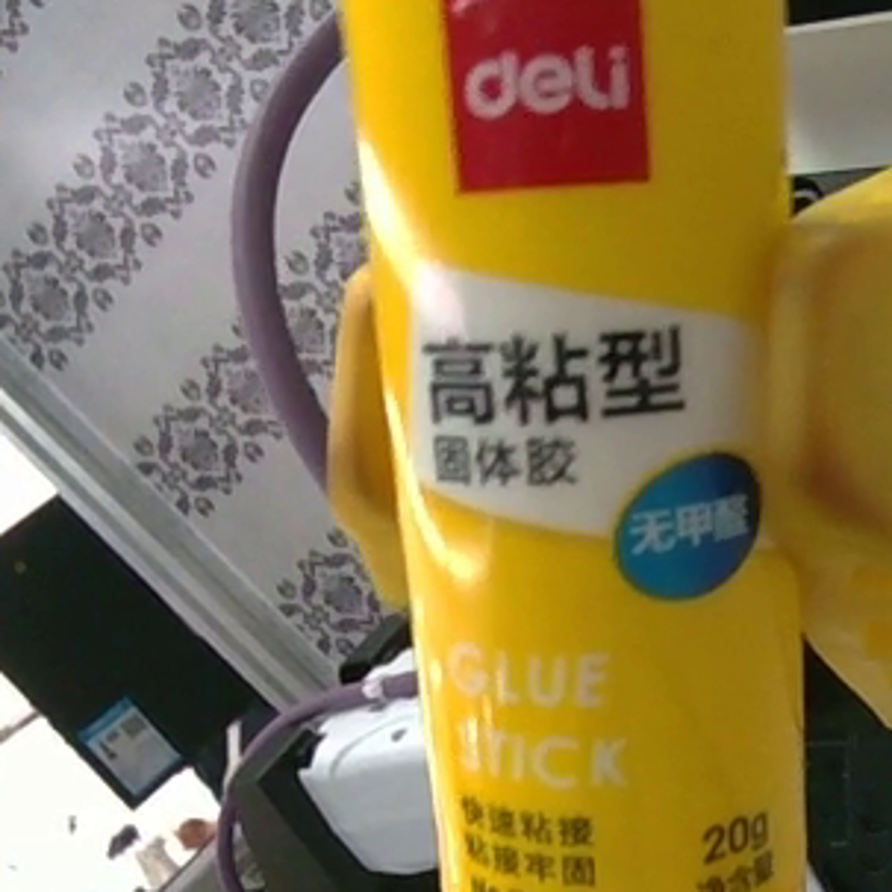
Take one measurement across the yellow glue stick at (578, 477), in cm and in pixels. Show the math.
True span ≈ 2.1 cm
Opposite edges: (395, 483), (754, 473)
Span in the image = √((754 − 395)² + (483 − 473)²) = 359 px
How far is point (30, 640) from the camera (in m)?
0.862
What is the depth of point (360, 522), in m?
0.082
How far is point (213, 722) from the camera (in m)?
0.903
